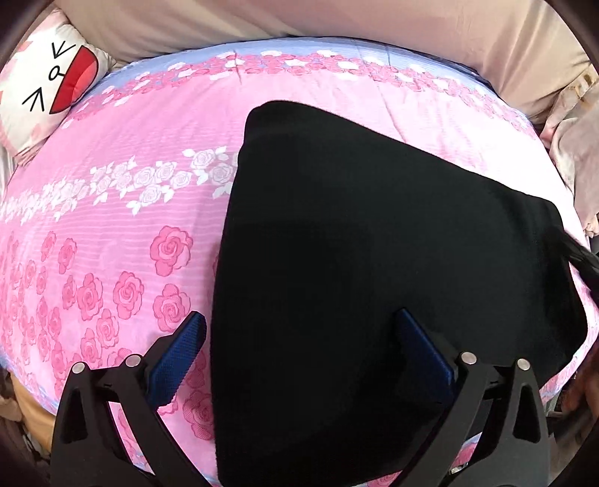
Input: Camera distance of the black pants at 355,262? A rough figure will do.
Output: 104 mm from the camera.
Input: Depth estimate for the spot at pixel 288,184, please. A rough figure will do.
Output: Approximately 109 mm.
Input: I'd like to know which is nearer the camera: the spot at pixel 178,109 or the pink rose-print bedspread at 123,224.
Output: The pink rose-print bedspread at 123,224 sits closer.
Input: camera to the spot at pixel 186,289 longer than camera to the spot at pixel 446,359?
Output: yes
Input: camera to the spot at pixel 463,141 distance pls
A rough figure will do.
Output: Its depth is about 228 mm.
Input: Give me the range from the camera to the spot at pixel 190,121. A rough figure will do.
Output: Depth: 215 mm.
